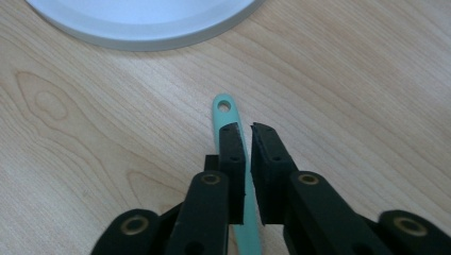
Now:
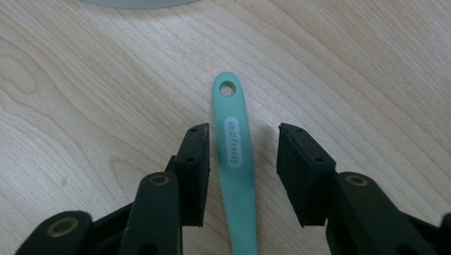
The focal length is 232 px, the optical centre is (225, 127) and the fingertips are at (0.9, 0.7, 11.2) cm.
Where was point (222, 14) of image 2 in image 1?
[216, 51]
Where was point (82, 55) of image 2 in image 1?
[105, 88]
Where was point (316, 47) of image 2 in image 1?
[292, 72]
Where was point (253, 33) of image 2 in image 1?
[241, 64]
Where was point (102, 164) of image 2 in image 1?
[119, 175]
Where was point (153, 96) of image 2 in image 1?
[163, 116]
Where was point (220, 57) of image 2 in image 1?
[217, 83]
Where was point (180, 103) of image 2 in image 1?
[186, 121]
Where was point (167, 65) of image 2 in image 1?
[174, 91]
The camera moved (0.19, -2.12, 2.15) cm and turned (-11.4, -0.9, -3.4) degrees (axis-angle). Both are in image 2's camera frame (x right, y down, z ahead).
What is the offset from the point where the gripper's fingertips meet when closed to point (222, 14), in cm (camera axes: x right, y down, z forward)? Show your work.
In image 1: (216, 51)
Lens distortion: small, but the point shifts too little to triangulate reliably
Estimated depth ≈ 11.9 cm
Right of the camera = (x - centre x) · depth / focal length = (222 - 225) · 11.9 / 232 = -0.2 cm
Down from the camera = (y - centre y) · depth / focal length = (14 - 127) · 11.9 / 232 = -5.8 cm
Offset = (right, down, depth) - fingertips = (-0.2, -5.8, 11.9) - (0.9, 0.7, 11.2) = (-1.1, -6.5, 0.7) cm
If I closed now, would that point be between the fingertips? no
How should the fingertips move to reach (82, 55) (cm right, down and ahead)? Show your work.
In image 1: (105, 88)
Lens distortion: small
Without the rotation = (105, 88) rotated by (11.4, 0.9, 3.4) degrees = (107, 31)
Shift in x = 107 - 82 = 25 px
Pixels from centre = 107 - 225 = -118 px
Depth = (focal length · move right - pixels from centre · move ahead) / shift = (232 · 0.19 - (-118) · 2.15) / 25 = (44.08 - (-253.7)) / 25 = 297.78 / 25 = 11.9 cm
Right of the camera = (x - centre x) · depth / focal length = (82 - 225) · 11.9 / 232 = -7.3 cm
Down from the camera = (y - centre y) · depth / focal length = (55 - 127) · 11.9 / 232 = -3.7 cm
Offset = (right, down, depth) - fingertips = (-7.3, -3.7, 11.9) - (0.9, 0.7, 11.2) = (-8.2, -4.4, 0.7) cm
If I closed now, would that point be between the fingertips? no
